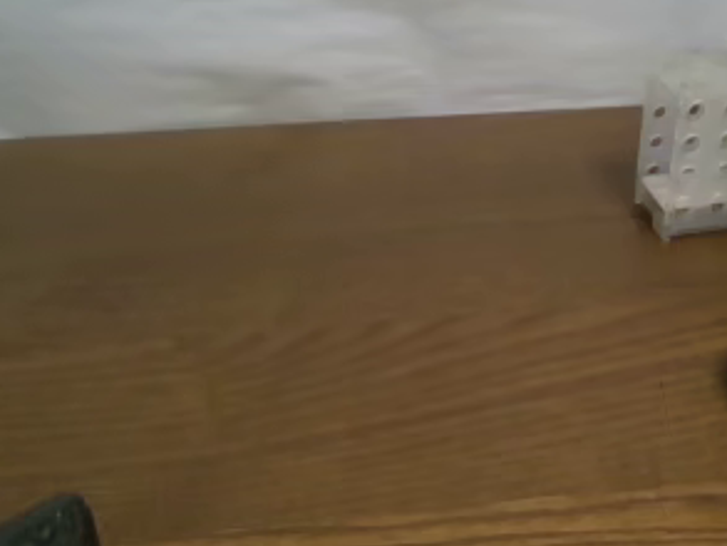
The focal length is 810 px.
Query: Does point (231, 122) lie beyond 1.1 m of the camera? Reply YES or NO.
Result: NO
Query: Does point (308, 529) lie beyond 0.15 m of the camera? Reply YES or NO.
Result: YES
Query: Does point (495, 514) lie beyond 0.2 m of the camera? Reply YES or NO.
Result: YES
Query: Does point (204, 316) lie beyond 0.2 m of the camera? Reply YES or NO.
Result: YES
Query: Does point (264, 150) lie beyond 1 m of the camera? Reply YES or NO.
Result: NO
Query: Does point (321, 485) lie beyond 0.43 m of the camera? Reply YES or NO.
Result: NO
Query: How far into the scene is point (534, 385), counting from the camera, in metres? Reply in plain English.
Result: Relative to the camera, point (534, 385) sits at a depth of 0.363 m.
Query: In the actual world, point (204, 316) is how far from point (321, 485), in metres? Reply in plain English.
Result: As the crow flies, point (204, 316) to point (321, 485) is 0.138 m.
